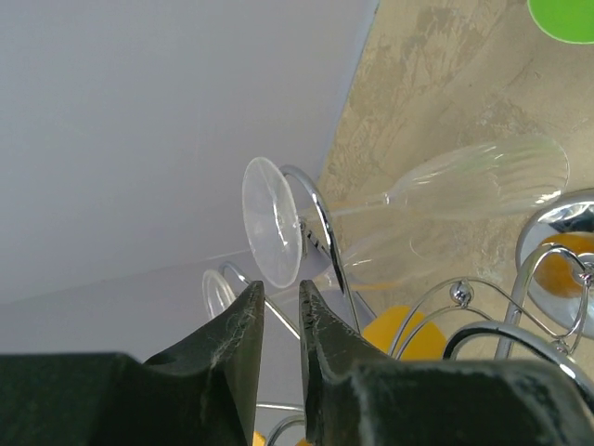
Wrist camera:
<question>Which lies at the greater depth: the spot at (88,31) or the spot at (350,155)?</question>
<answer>the spot at (350,155)</answer>
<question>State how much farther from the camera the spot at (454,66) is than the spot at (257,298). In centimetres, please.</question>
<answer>31.2 centimetres</answer>
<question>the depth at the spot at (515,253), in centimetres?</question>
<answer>39.9 centimetres</answer>
